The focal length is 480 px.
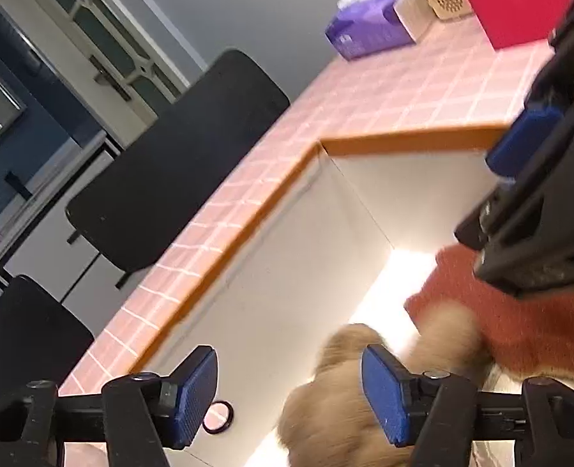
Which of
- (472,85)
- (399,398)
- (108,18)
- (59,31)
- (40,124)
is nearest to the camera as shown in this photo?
(399,398)

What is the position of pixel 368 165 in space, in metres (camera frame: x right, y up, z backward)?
(0.051, 0.043, -0.296)

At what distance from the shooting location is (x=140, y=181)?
72.5 centimetres

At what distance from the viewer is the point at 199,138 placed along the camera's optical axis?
756 mm

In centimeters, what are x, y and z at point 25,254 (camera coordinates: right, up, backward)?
(-107.8, -8.2, -176.2)

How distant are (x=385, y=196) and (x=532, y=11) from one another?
1.046ft

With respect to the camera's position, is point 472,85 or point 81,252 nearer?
point 472,85

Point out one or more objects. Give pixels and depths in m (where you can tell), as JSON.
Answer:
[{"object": "plush", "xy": [338, 429]}, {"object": "box", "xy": [289, 262], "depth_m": 0.304}]

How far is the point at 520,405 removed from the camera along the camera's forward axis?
8.8cm

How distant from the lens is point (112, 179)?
2.351ft

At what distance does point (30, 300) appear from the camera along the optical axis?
0.611 meters

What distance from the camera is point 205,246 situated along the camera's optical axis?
1.860 ft

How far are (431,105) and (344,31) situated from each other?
0.959ft

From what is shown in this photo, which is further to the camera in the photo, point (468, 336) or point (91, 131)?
point (91, 131)

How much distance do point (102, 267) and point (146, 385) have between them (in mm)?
2015

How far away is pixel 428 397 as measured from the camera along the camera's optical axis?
0.103 metres

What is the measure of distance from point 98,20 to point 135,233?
1.183 meters

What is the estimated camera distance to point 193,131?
0.755m
